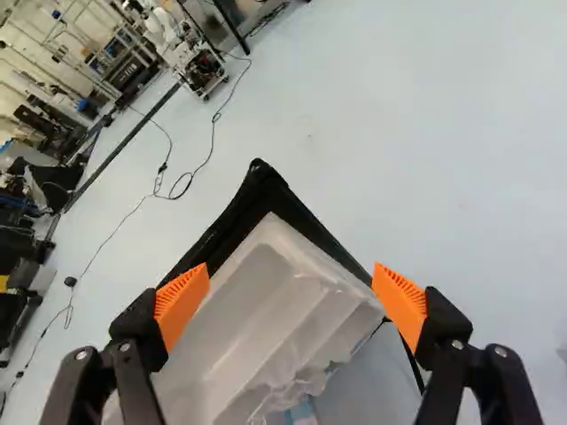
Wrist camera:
**Let me know the depth of the moulded white plastic door liner at (x=265, y=297). (in feet) No need to be exact. Just the number.**
1

**Give the depth of the spot at (x=143, y=173) relative to the camera. (in feet) No need to be exact. Just the number.**
9

**Let me know the depth of the spot at (x=305, y=373). (in feet) No need to be exact. Just the number.**
2

**Is the spot at (x=440, y=341) set back farther from the camera than the spot at (x=208, y=109)?**
No.

**How far away from the viewer does the spot at (x=405, y=168) sit? (in feet) No need to be exact. Just the number.**
3

